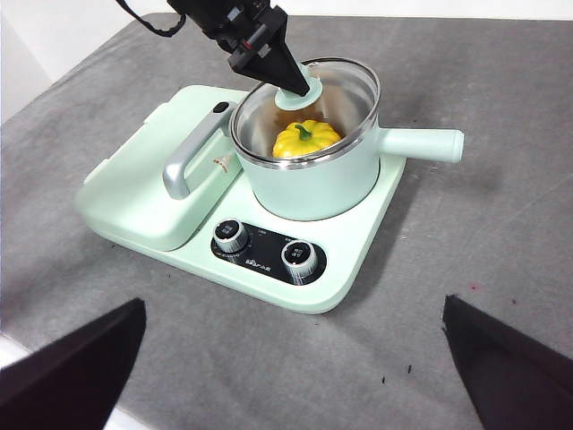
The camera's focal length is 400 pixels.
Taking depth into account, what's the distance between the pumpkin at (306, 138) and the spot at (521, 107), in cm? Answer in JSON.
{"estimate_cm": 33.1}

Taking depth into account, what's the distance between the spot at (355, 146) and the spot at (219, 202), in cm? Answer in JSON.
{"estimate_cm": 18.8}

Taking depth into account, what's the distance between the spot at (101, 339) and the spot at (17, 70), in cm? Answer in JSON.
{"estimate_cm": 170.7}

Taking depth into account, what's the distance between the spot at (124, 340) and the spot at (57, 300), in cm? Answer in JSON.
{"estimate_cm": 48.0}

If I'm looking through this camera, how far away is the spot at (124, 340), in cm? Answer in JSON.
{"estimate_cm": 10.9}

